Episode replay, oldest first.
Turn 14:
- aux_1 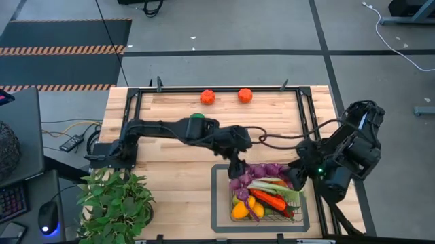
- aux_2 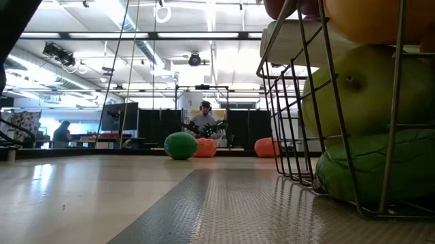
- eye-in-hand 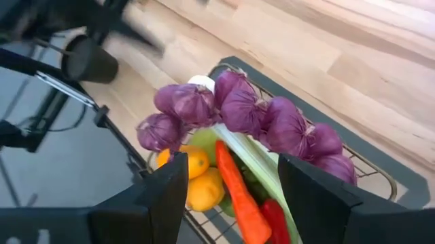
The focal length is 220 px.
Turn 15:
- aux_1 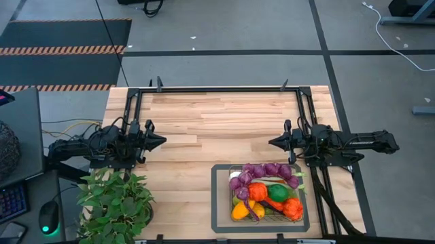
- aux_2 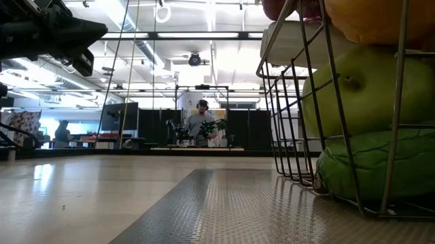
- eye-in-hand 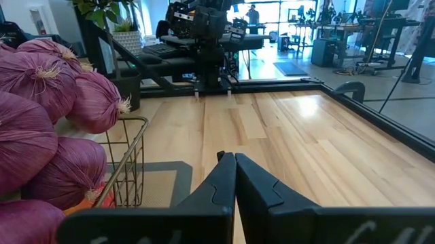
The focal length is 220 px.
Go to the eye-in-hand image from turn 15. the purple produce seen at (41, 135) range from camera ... 10.6 centimeters
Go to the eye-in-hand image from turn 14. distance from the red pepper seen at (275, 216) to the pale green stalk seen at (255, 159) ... 8.4 centimeters
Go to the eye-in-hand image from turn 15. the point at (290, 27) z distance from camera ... 413.2 centimeters
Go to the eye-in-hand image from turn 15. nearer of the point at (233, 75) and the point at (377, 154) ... the point at (377, 154)
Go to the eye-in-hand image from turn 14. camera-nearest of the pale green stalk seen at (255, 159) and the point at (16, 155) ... the pale green stalk seen at (255, 159)
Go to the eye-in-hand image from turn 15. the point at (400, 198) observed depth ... 29.9 centimeters
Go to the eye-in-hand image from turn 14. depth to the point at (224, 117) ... 23.1 centimeters
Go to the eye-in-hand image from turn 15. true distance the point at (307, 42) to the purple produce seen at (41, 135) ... 470.5 centimeters
